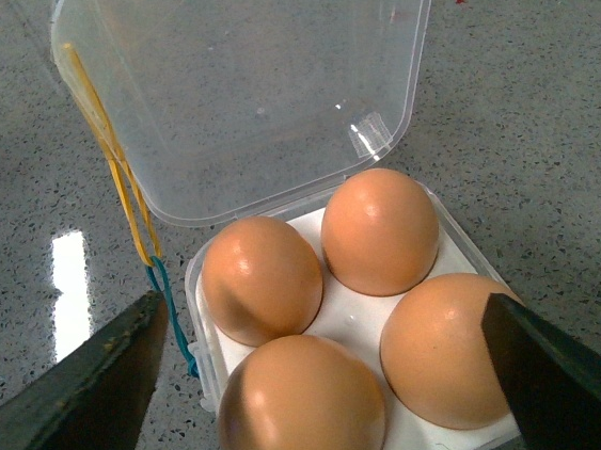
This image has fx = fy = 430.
the lid seen at 220,127 along-axis distance ahead of gripper - 15.6cm
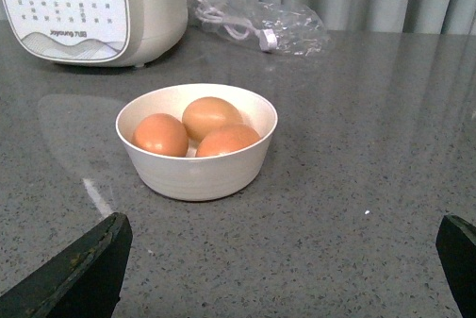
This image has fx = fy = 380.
the bowl seen at 211,177 along-axis distance ahead of gripper - 12.6cm
